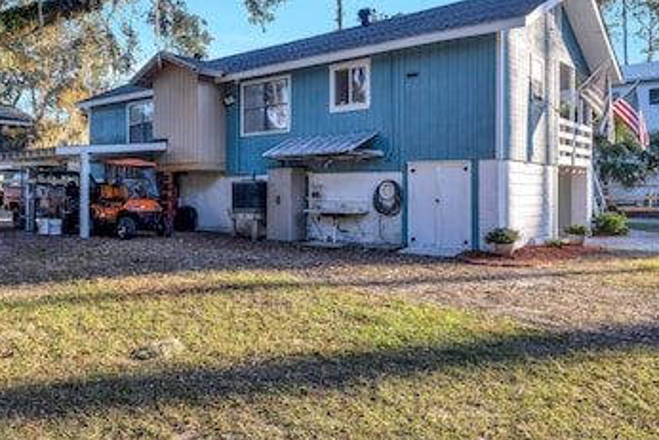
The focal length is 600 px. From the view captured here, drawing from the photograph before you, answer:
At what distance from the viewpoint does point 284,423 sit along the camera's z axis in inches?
150

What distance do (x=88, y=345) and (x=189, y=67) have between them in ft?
39.9

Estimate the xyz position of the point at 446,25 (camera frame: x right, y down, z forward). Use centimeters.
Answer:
(236, -400, 1231)

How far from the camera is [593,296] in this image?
8.43 meters

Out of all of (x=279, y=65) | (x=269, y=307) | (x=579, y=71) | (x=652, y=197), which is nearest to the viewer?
(x=269, y=307)

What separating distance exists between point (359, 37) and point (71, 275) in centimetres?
920

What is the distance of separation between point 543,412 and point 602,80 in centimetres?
1582

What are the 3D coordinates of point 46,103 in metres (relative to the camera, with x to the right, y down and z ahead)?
(-15.97, -6.55, 32.18)

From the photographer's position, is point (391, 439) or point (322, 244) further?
point (322, 244)

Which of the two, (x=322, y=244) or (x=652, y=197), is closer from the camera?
(x=322, y=244)

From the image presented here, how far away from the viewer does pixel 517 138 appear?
12.8m

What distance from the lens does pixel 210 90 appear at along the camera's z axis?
16.4 m

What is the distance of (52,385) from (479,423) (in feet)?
9.60

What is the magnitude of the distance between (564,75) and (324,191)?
7505 millimetres

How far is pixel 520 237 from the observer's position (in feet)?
42.9

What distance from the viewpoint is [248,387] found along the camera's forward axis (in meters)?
4.39

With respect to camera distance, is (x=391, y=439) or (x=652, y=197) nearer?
(x=391, y=439)

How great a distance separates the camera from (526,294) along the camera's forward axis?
8.48 metres

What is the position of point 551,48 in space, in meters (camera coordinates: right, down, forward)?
(5.33, -4.18, 14.82)

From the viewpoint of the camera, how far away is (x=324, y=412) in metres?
4.00

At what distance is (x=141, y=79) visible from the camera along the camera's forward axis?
17.6 meters

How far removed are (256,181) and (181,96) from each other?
3417 mm

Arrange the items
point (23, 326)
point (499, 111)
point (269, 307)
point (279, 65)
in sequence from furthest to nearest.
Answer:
point (279, 65) → point (499, 111) → point (269, 307) → point (23, 326)
